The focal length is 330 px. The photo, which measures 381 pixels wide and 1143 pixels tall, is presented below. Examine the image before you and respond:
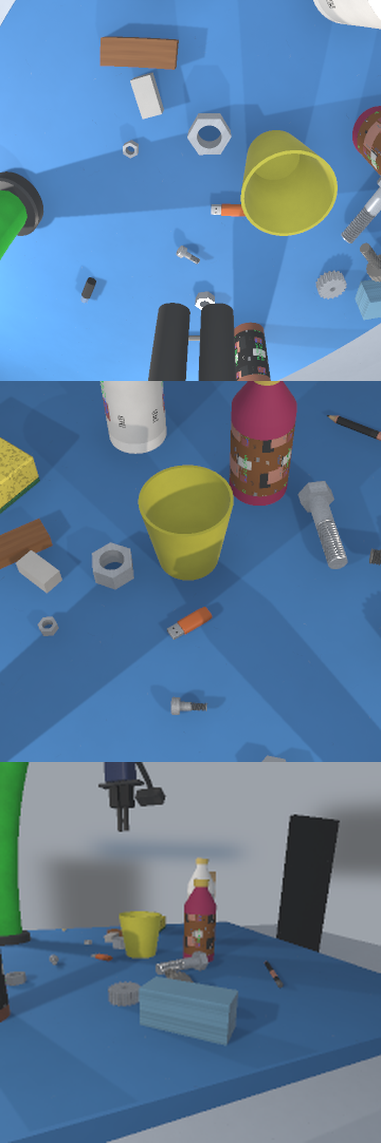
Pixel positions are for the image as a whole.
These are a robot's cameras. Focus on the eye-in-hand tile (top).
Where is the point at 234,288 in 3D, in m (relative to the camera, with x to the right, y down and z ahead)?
(0.062, 0.142, 0.460)

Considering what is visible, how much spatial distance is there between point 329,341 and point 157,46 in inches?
21.99

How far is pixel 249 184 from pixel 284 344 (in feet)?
1.206

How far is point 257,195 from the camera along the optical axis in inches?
13.06

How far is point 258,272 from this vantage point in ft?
1.450

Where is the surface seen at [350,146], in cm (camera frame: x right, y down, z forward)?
(18.1, -5.0, 34.1)

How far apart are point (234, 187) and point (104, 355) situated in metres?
0.444

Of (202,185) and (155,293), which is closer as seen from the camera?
(202,185)

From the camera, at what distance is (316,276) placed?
17.42 inches

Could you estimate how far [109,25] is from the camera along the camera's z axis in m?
0.294

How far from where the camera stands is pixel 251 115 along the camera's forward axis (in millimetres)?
333

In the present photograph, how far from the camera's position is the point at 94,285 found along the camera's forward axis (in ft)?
1.507

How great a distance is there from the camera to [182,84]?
0.321 meters

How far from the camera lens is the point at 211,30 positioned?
29.2cm

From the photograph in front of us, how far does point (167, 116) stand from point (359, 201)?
0.255 meters

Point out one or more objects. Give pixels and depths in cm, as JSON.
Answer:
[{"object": "cup", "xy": [286, 185], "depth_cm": 35.1}, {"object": "USB stick", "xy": [228, 210], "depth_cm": 38.2}, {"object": "bolt", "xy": [187, 255], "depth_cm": 41.8}, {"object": "nut", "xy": [209, 145], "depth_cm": 34.0}, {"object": "block", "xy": [147, 95], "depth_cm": 31.3}]
